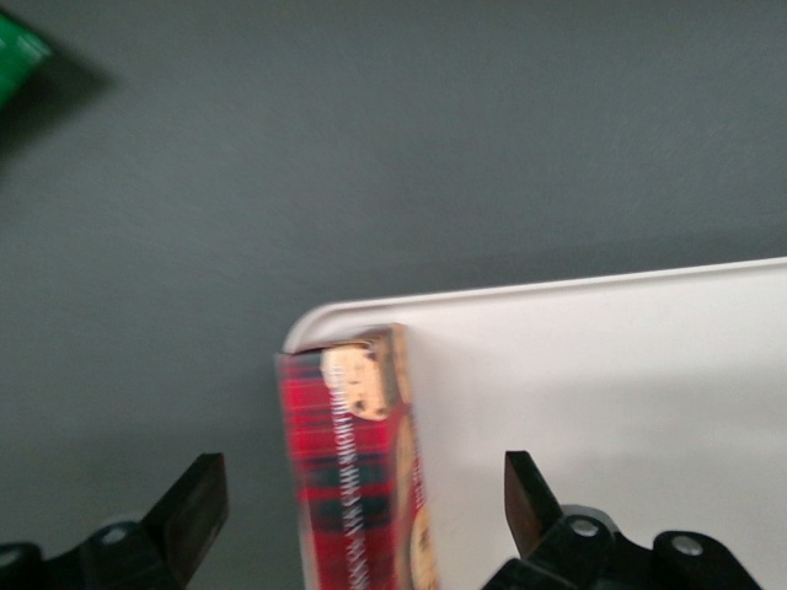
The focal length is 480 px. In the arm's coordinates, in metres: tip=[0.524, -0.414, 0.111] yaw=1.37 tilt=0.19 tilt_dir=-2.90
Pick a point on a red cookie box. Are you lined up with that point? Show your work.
Red cookie box: pixel (357, 460)
Where the gripper would land: (369, 438)
Error right in the image ≈ -0.005 m
Error up in the image ≈ -0.008 m
Image right, in the arm's axes = (cos(yaw), sin(yaw)) = (cos(1.37), sin(1.37)) = (0.199, 0.980)
Image up, in the arm's axes = (-sin(yaw), cos(yaw)) = (-0.980, 0.199)
Move = error right × image right + error up × image up = -0.005 × (0.199, 0.980) + (-0.008) × (-0.980, 0.199) = (0.007, -0.006) m
New position = tip + move = (0.524, -0.414) + (0.007, -0.006) = (0.531, -0.420) m
Distance to move = √(0.007² + (-0.006)²) = 0.009 m
Lined up (within 0.02 m)? 0.009 < 0.02, so yes
